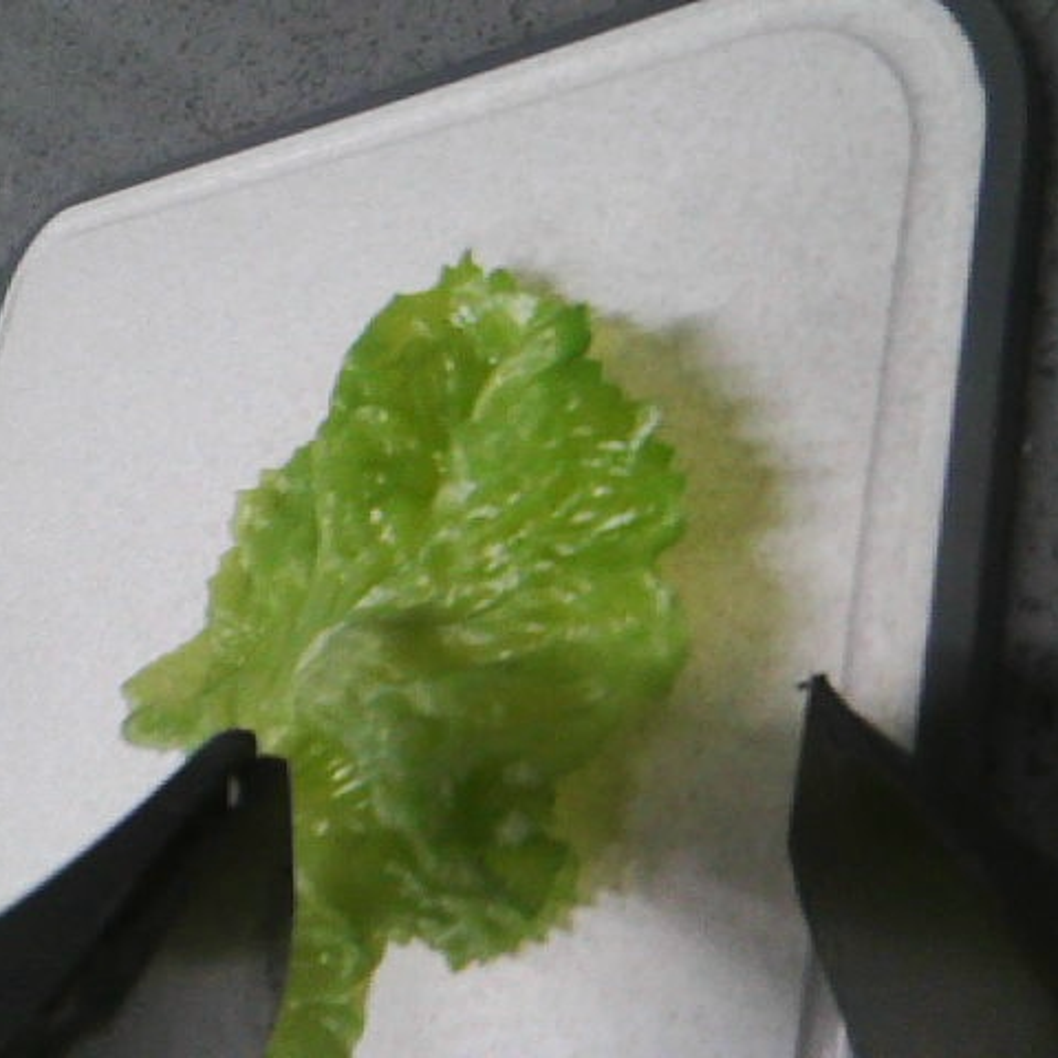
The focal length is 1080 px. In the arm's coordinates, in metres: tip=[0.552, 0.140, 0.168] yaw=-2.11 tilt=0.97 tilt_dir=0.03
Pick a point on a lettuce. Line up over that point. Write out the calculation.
Lettuce: pixel (444, 616)
Going straight down, the gripper lands at: (729, 833)
Gap right in the image: about -0.026 m
Gap up in the image: about 0.030 m
Image right, in the arm's axes = (cos(yaw), sin(yaw)) = (cos(-2.11), sin(-2.11)) = (-0.513, -0.858)
Image up, in the arm's axes = (-sin(yaw), cos(yaw)) = (0.858, -0.513)
Move = gap right * image right + gap up * image up = -0.026 * (-0.513, -0.858) + 0.030 * (0.858, -0.513) = (0.039, 0.007) m
Goal = tip + move = (0.552, 0.140) + (0.039, 0.007) = (0.591, 0.147) m
Length of the move = sqrt(0.039^2 + 0.007^2) = 0.040 m
Lined up to begin with (within 0.02 m)? 0.040 >= 0.02, so no
